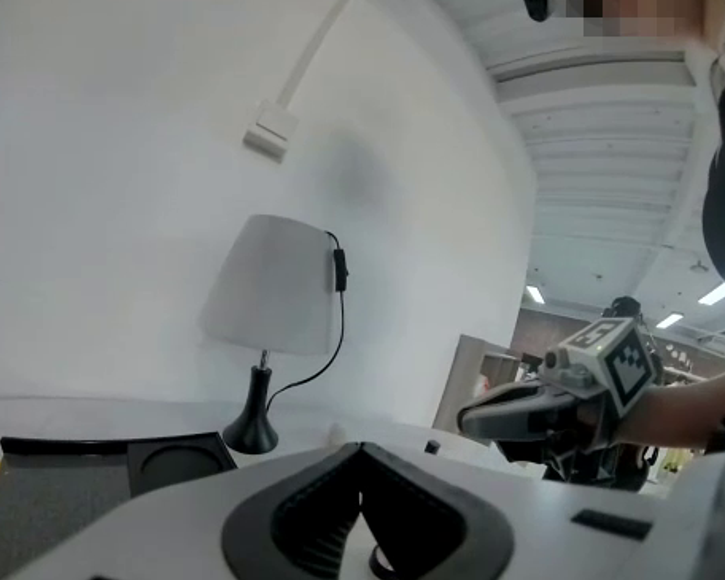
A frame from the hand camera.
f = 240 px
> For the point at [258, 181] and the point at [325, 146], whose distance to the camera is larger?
the point at [325, 146]
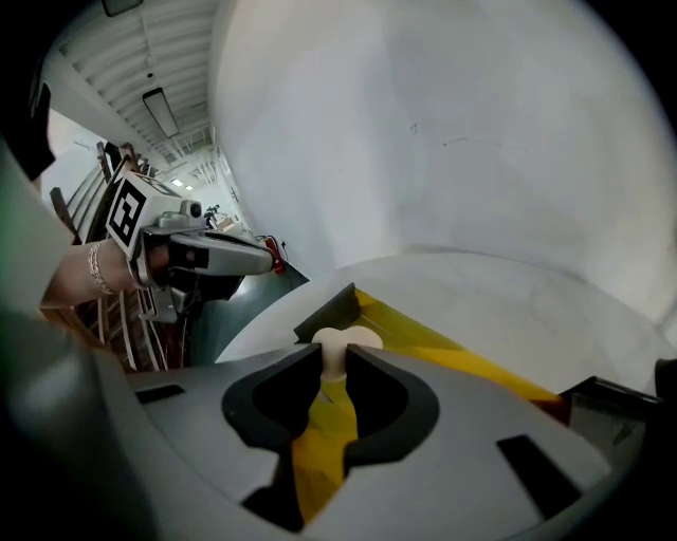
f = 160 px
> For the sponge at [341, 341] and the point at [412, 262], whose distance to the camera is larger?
the point at [412, 262]
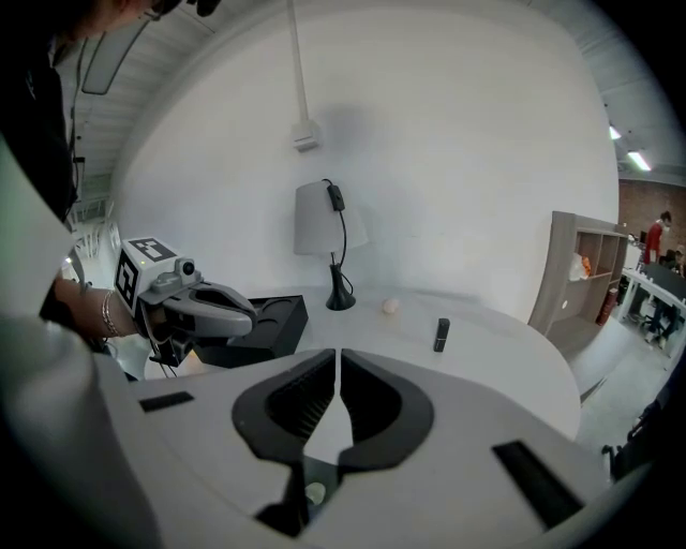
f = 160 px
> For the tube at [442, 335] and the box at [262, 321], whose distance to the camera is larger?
the box
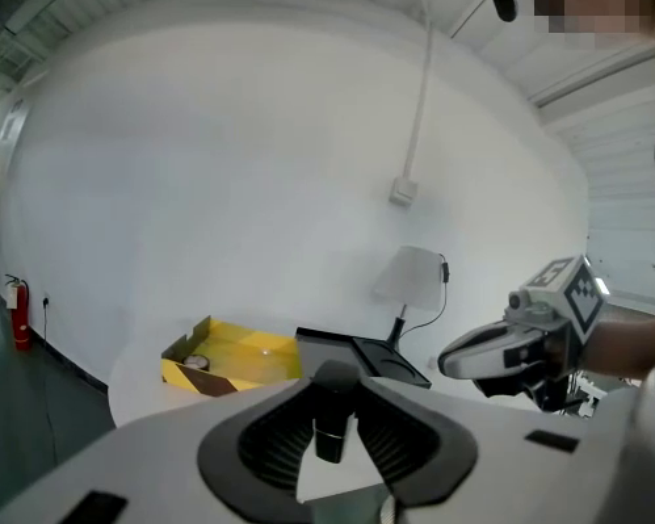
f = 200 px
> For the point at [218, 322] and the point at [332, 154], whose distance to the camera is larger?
the point at [332, 154]
